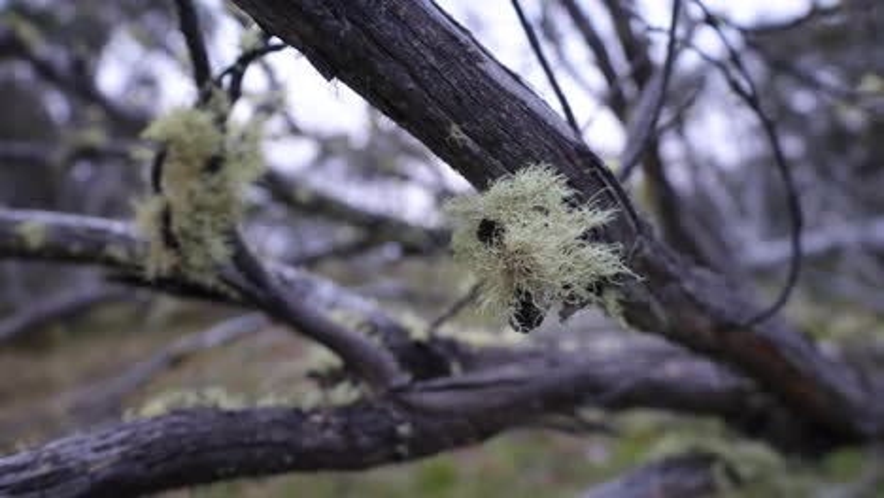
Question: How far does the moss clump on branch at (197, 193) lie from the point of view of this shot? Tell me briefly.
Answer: In camera coordinates, the moss clump on branch at (197, 193) has a depth of 46.8 cm.

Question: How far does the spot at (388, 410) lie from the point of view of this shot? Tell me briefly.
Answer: In camera coordinates, the spot at (388, 410) has a depth of 49.6 cm.

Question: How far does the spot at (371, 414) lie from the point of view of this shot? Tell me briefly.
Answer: In camera coordinates, the spot at (371, 414) has a depth of 49.2 cm.

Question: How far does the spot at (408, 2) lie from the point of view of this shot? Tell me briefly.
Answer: In camera coordinates, the spot at (408, 2) has a depth of 35.4 cm.

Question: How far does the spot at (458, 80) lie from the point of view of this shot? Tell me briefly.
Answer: In camera coordinates, the spot at (458, 80) has a depth of 36.4 cm.

